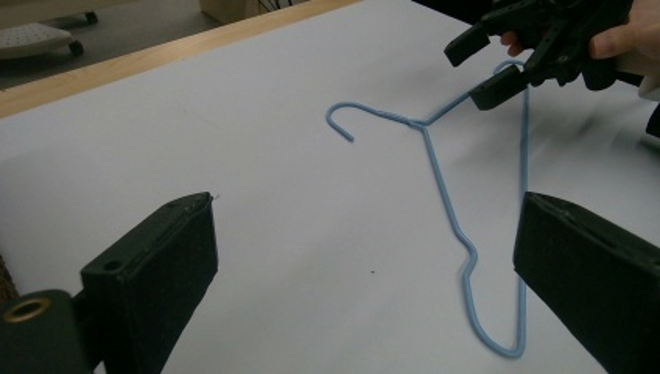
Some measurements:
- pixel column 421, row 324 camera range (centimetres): 21
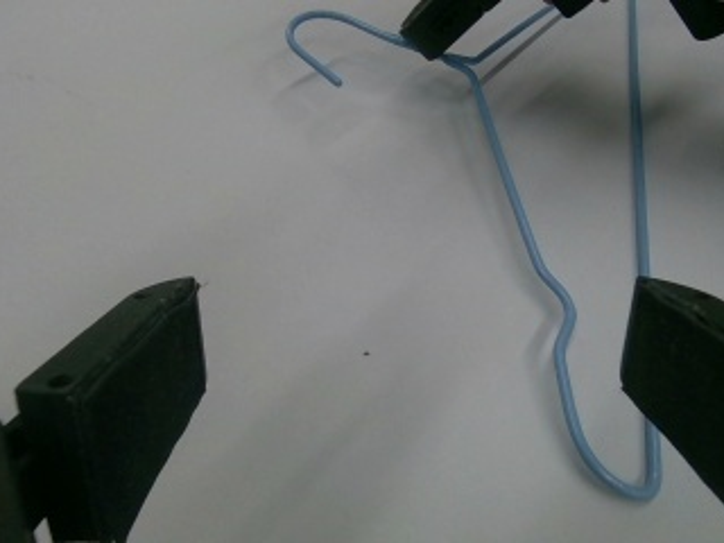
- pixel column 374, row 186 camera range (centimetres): 24
